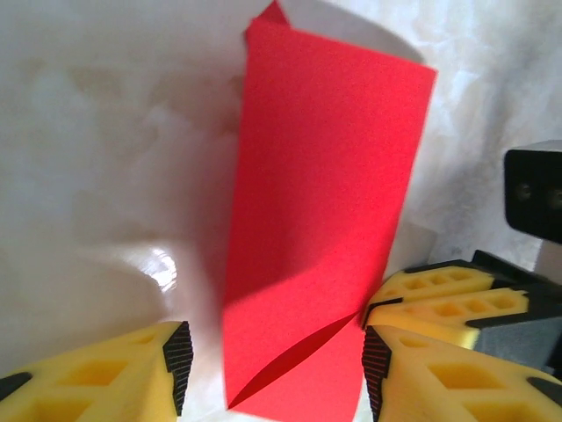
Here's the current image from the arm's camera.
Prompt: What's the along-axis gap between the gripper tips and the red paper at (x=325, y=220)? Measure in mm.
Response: 39 mm

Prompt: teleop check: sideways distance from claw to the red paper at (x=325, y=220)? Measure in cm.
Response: 1.6 cm right

